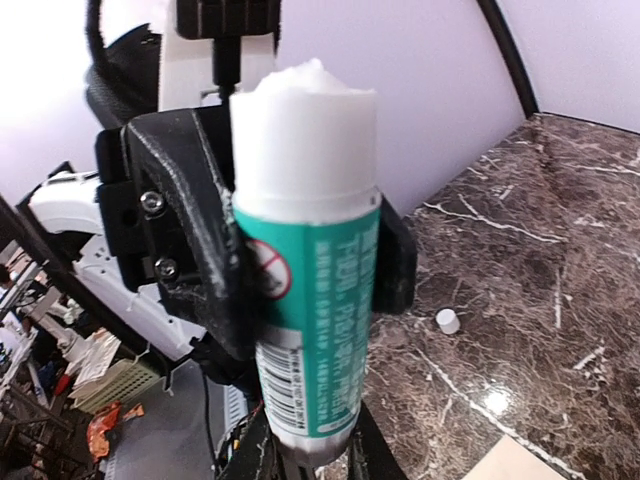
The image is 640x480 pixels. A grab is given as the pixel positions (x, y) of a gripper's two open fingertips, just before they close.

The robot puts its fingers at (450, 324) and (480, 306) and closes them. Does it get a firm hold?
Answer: No

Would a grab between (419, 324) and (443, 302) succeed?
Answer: No

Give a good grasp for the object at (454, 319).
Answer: [[433, 333], [464, 316]]

